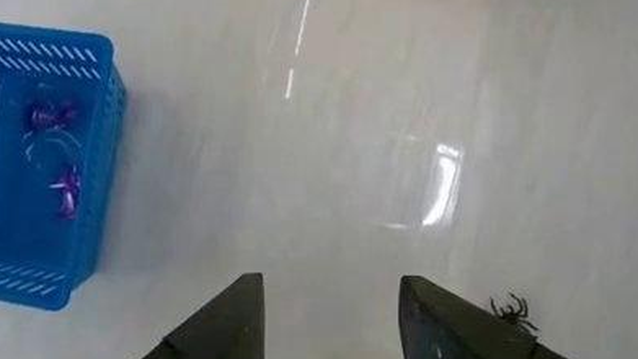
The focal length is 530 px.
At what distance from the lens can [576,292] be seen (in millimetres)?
319

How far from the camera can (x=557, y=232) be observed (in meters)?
0.324

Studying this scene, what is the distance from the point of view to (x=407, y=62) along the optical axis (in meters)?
0.337

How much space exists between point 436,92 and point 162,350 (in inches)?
11.47

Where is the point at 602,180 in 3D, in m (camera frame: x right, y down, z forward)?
(0.169, 0.001, 0.327)

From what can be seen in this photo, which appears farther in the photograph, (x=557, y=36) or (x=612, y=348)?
(x=557, y=36)

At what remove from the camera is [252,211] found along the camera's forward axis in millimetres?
330

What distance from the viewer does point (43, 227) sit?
330 mm

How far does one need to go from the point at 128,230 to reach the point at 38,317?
0.082 m

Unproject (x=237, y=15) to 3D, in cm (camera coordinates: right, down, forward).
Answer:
(-5.3, -10.6, 34.4)

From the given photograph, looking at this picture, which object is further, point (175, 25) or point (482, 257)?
point (175, 25)

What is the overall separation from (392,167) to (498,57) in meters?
0.094

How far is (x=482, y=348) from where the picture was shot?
74 mm

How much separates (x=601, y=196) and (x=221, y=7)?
0.863ft

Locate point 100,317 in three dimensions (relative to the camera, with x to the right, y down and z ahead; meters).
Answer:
(-0.140, 0.088, 0.325)

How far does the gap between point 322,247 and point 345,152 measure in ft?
0.198

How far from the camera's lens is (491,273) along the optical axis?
12.67 inches

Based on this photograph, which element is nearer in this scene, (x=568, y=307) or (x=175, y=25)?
(x=568, y=307)

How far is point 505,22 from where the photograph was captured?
0.339 metres

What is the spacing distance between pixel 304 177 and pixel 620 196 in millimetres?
190

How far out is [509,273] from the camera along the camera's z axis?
32.2 cm
